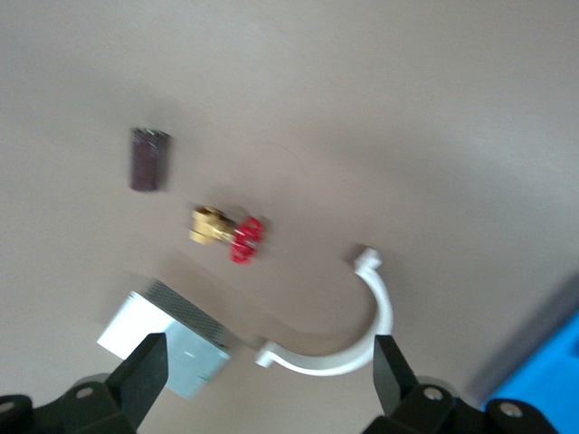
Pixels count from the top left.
**Question:** Keeping the camera still, which direction would the glossy dark cylindrical capacitor have to move to be centred left-to-right in the image? Answer left or right.
**Answer:** right

**Question:** Would a person carrying the glossy dark cylindrical capacitor over to the red valve have to move it toward the right or the left side of the photo?
**Answer:** right

**Question:** Looking at the picture, is the glossy dark cylindrical capacitor down or up from the red valve? Just say which.
**Answer:** up

